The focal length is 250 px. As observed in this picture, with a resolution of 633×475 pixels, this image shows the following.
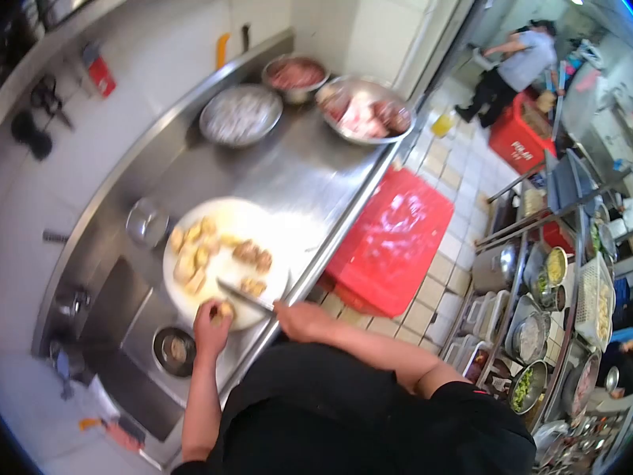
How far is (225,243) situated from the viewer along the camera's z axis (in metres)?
0.631

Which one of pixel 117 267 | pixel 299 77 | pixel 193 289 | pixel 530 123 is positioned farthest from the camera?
pixel 530 123

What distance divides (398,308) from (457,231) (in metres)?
1.089

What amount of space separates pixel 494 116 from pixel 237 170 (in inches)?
102.40

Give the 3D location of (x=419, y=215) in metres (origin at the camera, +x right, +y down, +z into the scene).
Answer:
(0.493, -0.102, 1.094)

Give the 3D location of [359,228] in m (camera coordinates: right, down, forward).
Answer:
(0.187, -0.037, 1.063)

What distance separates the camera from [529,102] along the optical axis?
1358 millimetres

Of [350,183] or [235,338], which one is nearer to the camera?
[235,338]

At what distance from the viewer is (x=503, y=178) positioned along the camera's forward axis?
6.170 feet

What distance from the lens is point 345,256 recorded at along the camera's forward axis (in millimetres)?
1016

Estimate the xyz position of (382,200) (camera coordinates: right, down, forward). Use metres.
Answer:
(0.308, -0.170, 1.098)

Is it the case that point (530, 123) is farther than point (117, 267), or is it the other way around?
point (530, 123)

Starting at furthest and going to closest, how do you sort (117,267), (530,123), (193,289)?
1. (530,123)
2. (117,267)
3. (193,289)

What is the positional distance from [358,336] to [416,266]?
68.4 centimetres

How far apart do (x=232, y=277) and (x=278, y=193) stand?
1.114ft

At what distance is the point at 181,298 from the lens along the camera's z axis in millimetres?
591

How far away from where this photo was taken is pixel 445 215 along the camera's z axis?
1.110m

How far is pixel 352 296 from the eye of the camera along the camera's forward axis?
1.034 meters

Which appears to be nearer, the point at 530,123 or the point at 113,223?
the point at 113,223

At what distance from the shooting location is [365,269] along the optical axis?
39.18 inches

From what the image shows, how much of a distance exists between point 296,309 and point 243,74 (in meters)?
0.891

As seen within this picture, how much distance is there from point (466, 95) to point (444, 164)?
1058 mm

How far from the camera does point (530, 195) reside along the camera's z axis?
1.284m
